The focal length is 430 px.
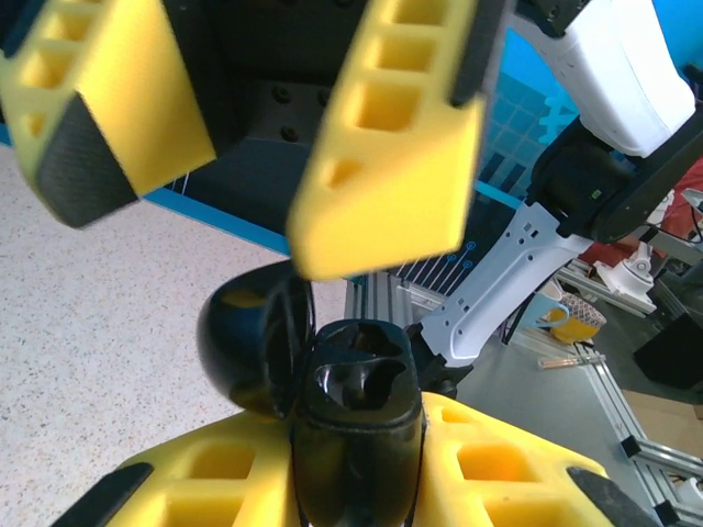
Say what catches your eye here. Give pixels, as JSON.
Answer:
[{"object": "black charging case", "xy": [357, 407]}]

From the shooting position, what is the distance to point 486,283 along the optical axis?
43.8 cm

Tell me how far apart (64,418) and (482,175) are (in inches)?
25.90

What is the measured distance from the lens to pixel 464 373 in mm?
494

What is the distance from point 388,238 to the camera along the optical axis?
0.258 feet

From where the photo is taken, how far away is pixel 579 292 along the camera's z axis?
1.240m

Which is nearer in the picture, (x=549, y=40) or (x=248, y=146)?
(x=549, y=40)

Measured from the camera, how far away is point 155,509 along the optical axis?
0.053 metres

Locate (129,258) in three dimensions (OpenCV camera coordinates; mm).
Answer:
(-309, -6, 591)

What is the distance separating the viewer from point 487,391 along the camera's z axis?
706mm

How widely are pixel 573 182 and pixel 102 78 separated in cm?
38.0

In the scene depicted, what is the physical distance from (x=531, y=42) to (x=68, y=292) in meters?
0.544

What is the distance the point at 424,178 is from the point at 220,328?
0.137ft

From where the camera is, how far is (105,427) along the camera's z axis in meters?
0.416

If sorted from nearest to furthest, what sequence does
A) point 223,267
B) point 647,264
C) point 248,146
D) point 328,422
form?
1. point 328,422
2. point 223,267
3. point 248,146
4. point 647,264

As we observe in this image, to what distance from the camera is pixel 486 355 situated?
0.780 metres

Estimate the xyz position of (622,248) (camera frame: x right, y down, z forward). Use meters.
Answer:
(0.810, -0.043, 1.268)

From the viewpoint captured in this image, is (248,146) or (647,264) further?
(647,264)
